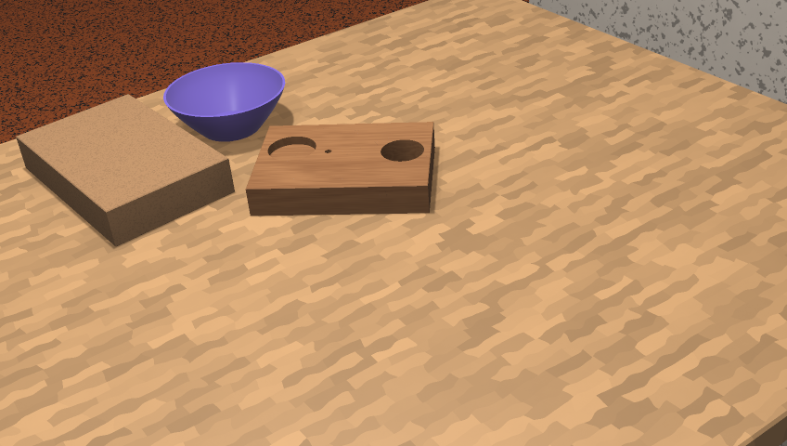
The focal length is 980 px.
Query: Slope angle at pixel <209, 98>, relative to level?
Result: 52°
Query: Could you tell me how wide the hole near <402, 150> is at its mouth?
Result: 40 millimetres
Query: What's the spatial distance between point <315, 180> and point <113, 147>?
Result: 206 millimetres
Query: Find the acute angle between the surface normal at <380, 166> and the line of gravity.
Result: 0°
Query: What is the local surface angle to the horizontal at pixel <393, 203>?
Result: 90°
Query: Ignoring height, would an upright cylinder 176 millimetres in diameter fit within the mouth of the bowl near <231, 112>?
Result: No
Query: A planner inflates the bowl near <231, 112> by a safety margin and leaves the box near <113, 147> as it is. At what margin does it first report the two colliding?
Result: 9 millimetres
